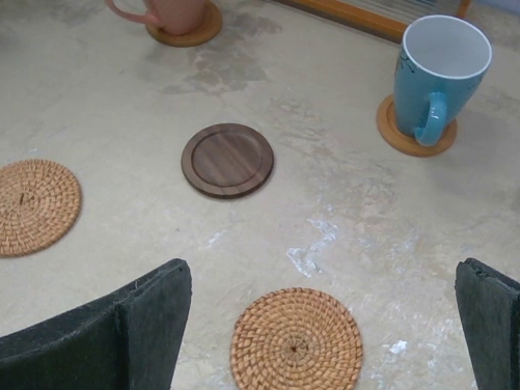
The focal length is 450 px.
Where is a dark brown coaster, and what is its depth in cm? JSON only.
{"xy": [226, 154], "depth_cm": 44.9}
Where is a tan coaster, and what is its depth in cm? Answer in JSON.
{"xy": [296, 342], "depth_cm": 36.7}
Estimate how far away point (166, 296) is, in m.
0.125
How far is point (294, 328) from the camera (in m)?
0.372
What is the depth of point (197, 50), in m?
0.523
